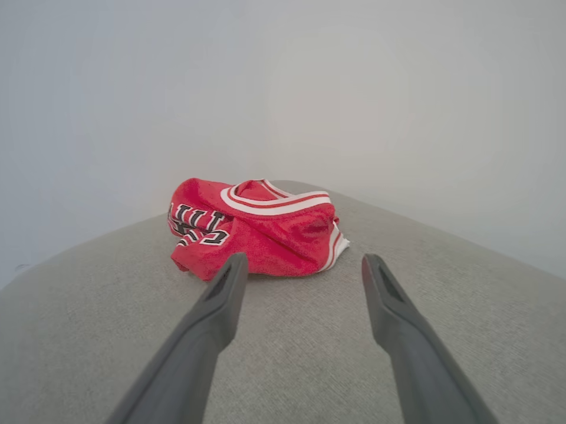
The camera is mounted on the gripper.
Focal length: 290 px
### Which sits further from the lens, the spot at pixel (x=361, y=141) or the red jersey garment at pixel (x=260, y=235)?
The spot at pixel (x=361, y=141).

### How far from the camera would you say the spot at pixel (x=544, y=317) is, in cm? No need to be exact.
Roughly 24 cm.

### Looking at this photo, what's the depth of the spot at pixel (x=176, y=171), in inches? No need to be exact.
Roughly 38 in.

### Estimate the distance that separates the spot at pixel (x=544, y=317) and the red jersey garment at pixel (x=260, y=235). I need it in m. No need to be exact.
Roughly 0.27 m.

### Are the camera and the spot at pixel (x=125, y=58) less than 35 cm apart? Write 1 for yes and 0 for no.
0

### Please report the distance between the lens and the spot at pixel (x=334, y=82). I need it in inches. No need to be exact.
Roughly 25 in.

